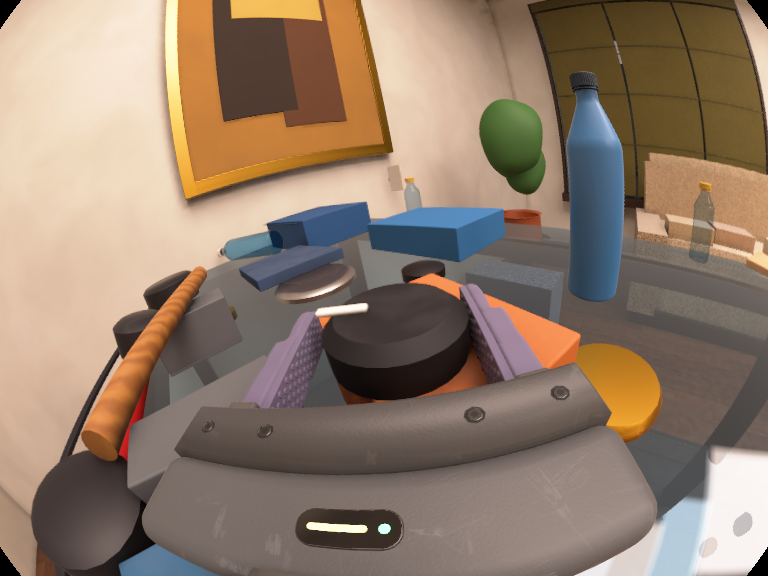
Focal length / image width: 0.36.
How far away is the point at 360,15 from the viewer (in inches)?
38.19

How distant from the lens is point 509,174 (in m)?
1.24

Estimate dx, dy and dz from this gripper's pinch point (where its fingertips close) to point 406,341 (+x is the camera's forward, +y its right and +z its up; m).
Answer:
(-0.050, 0.005, -0.005)

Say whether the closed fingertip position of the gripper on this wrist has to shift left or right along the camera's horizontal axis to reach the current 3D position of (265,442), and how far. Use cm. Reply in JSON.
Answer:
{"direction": "left", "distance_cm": 3.1}

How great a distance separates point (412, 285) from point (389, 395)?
0.204 ft

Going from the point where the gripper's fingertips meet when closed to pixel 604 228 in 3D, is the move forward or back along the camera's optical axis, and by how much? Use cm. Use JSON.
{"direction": "forward", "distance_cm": 7.2}

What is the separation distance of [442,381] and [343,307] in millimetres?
57

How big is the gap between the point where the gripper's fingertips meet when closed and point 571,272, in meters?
0.26

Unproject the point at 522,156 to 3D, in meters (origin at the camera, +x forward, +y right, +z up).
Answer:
(1.105, 0.653, 0.620)

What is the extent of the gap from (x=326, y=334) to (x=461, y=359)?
0.06 m

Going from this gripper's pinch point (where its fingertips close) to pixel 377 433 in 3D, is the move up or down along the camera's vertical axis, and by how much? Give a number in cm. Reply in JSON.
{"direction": "down", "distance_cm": 1.7}

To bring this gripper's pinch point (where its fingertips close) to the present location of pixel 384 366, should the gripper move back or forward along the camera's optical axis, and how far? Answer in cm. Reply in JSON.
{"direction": "back", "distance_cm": 5.3}

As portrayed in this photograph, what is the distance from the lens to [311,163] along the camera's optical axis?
1.05 metres

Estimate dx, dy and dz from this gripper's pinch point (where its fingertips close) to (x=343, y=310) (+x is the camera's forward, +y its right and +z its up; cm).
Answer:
(-2.3, -2.2, 0.4)

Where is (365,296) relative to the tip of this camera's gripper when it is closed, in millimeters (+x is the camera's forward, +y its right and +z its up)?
(-7, -13, 10)

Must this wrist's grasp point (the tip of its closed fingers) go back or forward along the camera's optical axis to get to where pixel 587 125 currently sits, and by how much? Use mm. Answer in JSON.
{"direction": "forward", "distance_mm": 43}

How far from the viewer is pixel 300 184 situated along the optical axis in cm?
109.4

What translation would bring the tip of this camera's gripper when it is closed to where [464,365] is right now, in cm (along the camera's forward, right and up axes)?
(-3.5, 3.3, -2.0)

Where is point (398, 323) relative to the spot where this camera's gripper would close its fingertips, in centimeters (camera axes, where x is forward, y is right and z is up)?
(-3.7, 0.3, 0.0)

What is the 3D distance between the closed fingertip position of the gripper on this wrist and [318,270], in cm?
38.5
